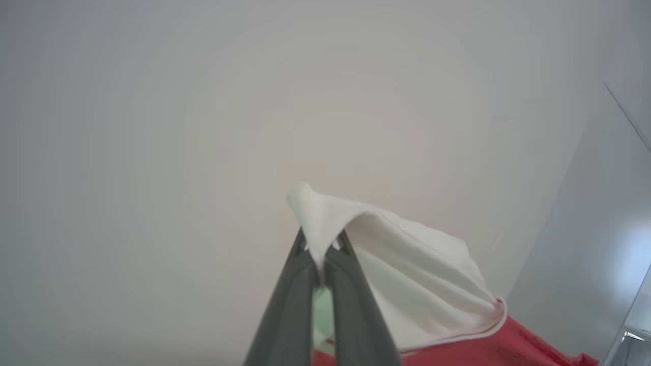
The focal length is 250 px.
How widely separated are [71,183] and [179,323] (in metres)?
0.17

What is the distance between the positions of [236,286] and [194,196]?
107 millimetres

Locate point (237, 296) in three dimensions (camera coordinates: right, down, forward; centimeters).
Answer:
(-9.4, 13.0, 27.1)

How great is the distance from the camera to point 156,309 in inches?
9.63

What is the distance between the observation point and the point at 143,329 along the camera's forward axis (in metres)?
0.24

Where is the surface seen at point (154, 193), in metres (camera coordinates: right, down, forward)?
(-0.159, 0.016, 0.233)

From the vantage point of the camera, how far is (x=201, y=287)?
0.842 feet

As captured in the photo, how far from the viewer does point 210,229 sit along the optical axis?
0.26m

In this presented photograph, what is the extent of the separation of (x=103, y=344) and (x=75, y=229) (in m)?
0.12

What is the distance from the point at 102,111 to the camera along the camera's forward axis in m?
0.21

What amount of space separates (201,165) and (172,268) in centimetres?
10.6

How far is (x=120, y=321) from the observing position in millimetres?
234

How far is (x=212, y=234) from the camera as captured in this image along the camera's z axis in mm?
256

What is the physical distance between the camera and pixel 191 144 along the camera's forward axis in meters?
0.24

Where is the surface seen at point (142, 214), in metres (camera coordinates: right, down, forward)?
(-0.170, 0.035, 0.231)

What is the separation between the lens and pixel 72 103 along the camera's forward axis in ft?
0.67

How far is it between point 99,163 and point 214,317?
0.19 metres

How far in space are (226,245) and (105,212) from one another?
0.365ft
